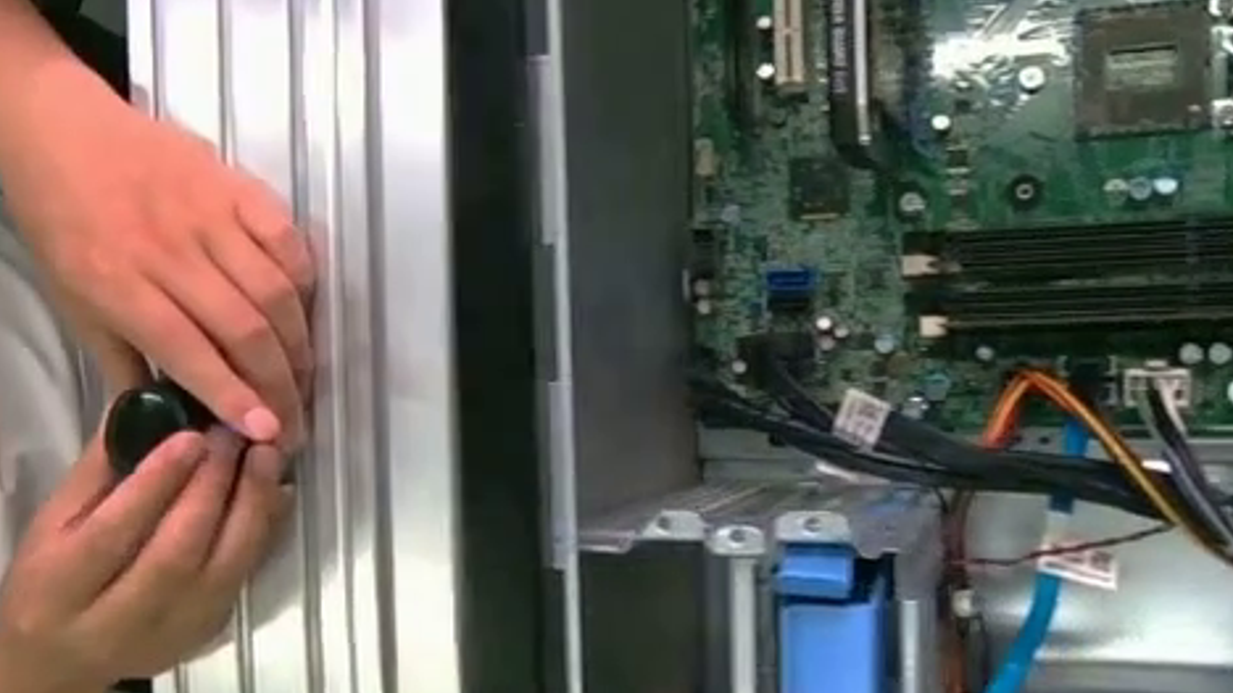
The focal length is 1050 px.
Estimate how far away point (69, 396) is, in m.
0.660
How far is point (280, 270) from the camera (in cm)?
45.1
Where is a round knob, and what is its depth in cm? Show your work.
Pixel: (159, 409)
Edge pixels: (107, 444), (191, 395)
Apparent size = sqrt((191 - 107)**2 + (444 - 395)**2) = 97 px
Actual size ~ 4.1 cm
Depth = focal length * actual size / apparent size = 1050 * 4.1 / 97 = 44.4 cm
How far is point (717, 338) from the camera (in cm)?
38.9
